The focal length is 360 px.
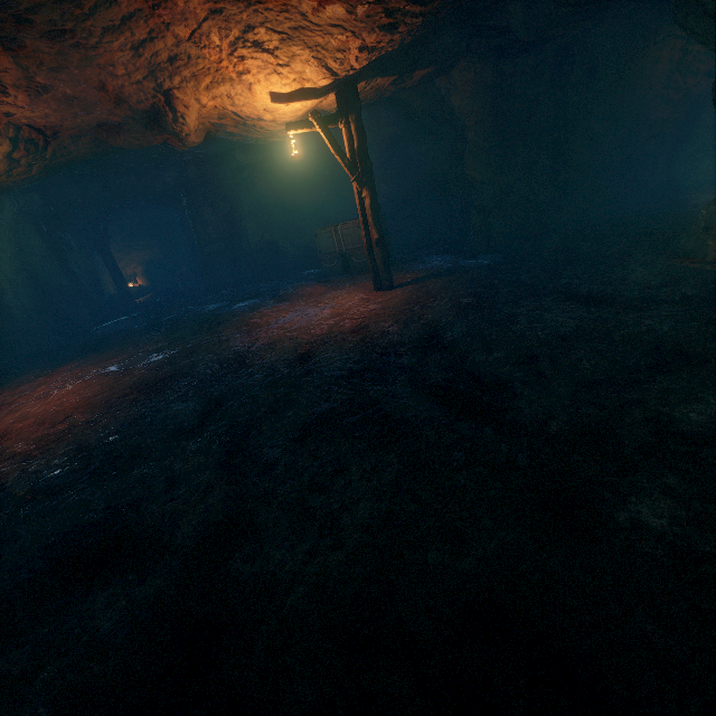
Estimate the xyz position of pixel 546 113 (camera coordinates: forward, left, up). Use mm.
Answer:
(10273, -5410, 7015)

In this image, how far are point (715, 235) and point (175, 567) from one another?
8.81 m

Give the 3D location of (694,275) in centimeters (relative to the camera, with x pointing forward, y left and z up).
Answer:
(570, -535, 131)

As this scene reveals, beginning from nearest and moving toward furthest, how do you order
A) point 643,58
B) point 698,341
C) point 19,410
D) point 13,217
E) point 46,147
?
point 698,341 → point 19,410 → point 46,147 → point 643,58 → point 13,217

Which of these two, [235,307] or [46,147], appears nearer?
[46,147]

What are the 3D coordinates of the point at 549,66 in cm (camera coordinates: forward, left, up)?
(934, -501, 761)

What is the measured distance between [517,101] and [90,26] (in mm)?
9453

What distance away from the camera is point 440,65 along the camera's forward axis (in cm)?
857

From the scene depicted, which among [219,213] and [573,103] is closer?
[573,103]

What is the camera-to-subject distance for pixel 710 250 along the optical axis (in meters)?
5.98

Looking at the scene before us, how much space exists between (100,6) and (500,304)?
7.45 meters

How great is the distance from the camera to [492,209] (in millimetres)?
10484

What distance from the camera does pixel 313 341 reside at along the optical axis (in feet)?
23.7

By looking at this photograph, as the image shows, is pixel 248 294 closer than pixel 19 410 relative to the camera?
No

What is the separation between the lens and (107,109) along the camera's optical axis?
7.34 m

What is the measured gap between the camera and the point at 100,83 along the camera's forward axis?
258 inches

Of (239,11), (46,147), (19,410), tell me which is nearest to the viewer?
(239,11)

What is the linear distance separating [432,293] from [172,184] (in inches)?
486

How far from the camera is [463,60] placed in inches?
350

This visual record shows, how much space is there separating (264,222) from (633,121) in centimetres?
1384

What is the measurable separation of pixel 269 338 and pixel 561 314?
5.60 metres

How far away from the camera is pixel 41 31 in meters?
5.01

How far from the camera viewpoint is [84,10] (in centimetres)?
485
